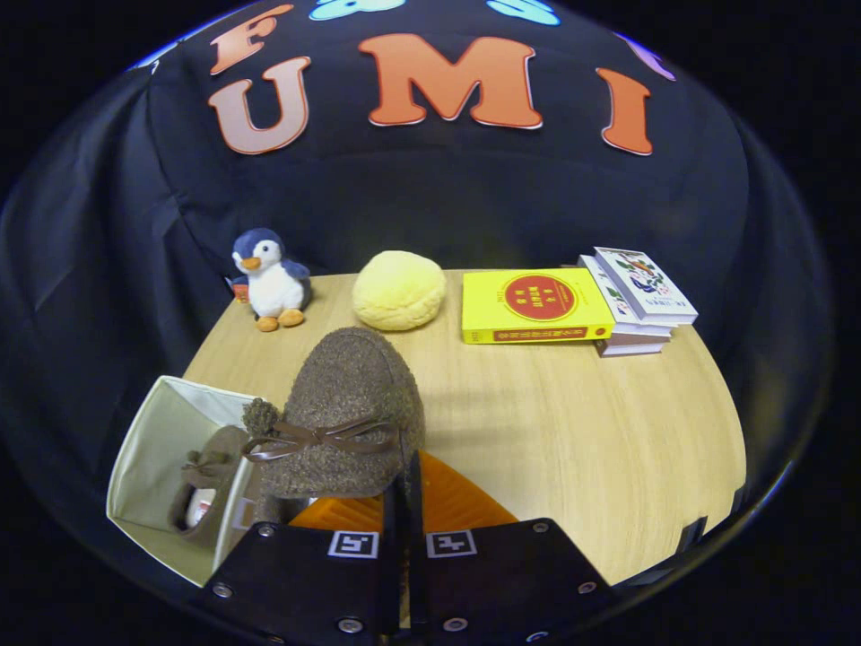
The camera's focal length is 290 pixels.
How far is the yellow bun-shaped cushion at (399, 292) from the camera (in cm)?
49.8
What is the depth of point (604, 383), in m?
0.383
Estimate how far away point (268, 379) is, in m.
0.478
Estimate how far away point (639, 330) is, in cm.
38.2
